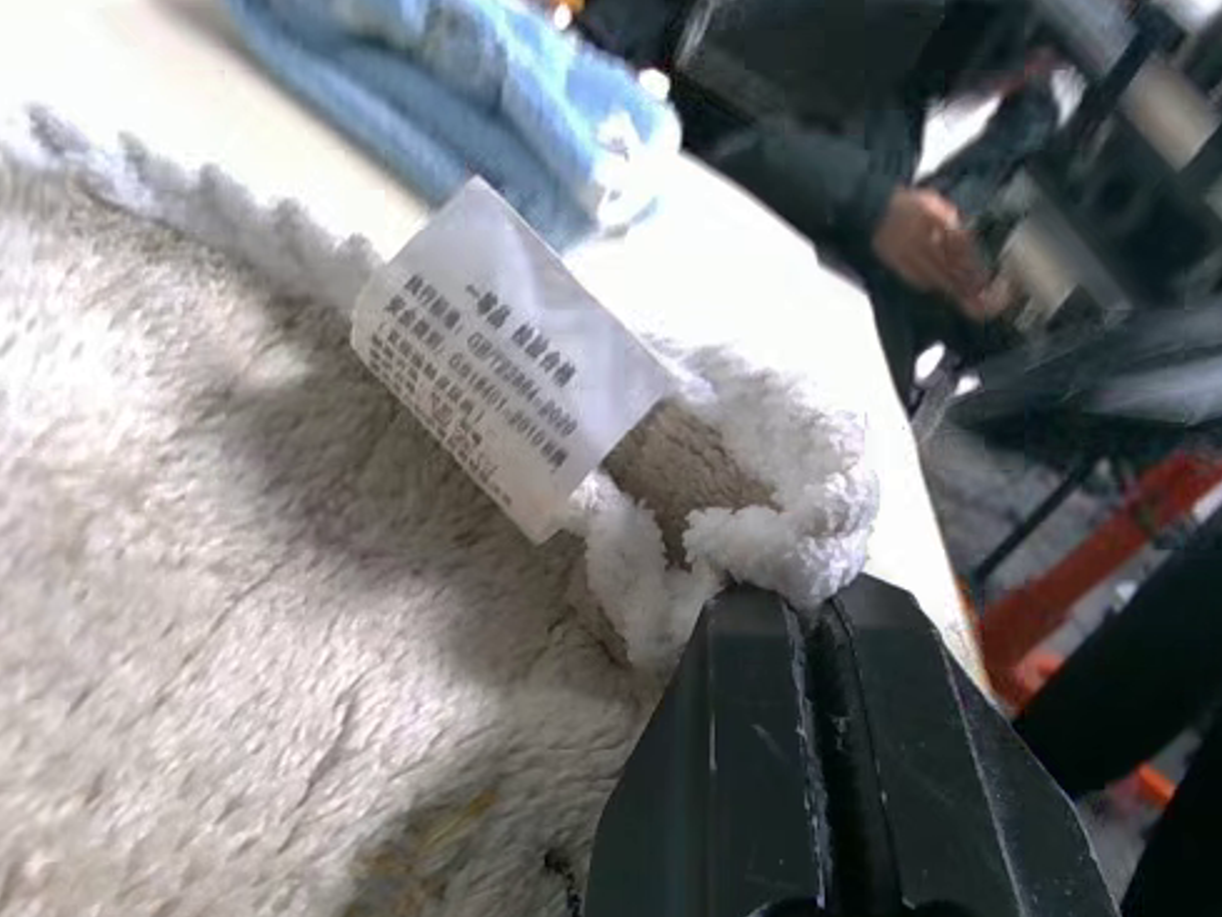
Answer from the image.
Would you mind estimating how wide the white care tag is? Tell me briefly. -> roughly 3.0 cm
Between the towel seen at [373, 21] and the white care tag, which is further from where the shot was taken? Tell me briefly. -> Farther: the towel
